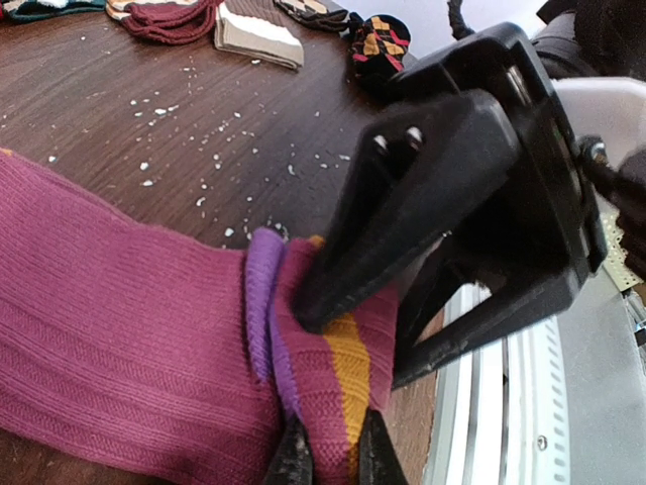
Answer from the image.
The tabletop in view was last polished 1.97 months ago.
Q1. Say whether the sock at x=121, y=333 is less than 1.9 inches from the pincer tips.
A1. No

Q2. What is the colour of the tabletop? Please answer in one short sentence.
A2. The tabletop is dark brown.

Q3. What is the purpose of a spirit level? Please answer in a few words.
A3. Checking whether a surface is level

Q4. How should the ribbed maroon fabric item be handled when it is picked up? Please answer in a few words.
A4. Gently, without overstretching it

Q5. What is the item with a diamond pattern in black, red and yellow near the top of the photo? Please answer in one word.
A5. Sock

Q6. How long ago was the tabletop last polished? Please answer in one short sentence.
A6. The tabletop was last polished 1.97 months ago.

